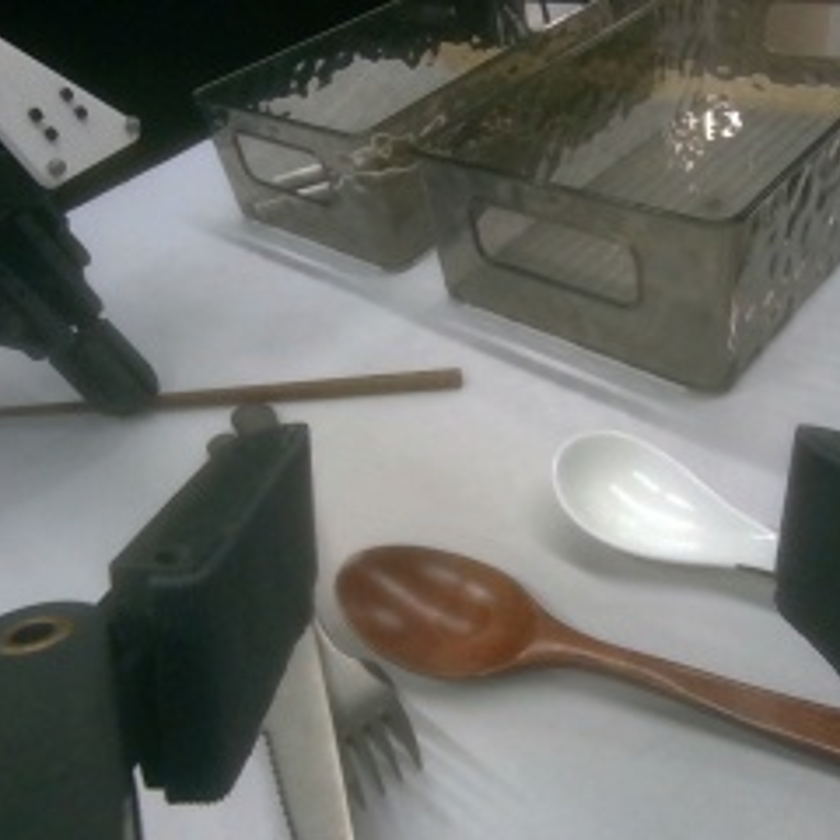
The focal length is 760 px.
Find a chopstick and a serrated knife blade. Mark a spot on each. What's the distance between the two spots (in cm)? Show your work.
Chopstick: at (446, 376), depth ~ 32.7 cm
Serrated knife blade: at (295, 726), depth ~ 20.7 cm
Offset in the image plane ~ 10.9 cm
Depth offset = 32.7 - 20.7 = 12.0 cm
Distance = sqrt(offset in the image plane**2 + depth offset**2) = sqrt(10.9**2 + 12.0**2) = 16.2 cm
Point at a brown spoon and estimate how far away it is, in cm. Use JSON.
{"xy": [439, 614], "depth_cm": 22.4}
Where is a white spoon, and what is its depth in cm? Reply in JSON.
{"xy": [635, 498], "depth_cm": 25.1}
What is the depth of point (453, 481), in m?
0.288
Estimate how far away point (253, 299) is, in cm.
40.8
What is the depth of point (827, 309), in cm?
32.1
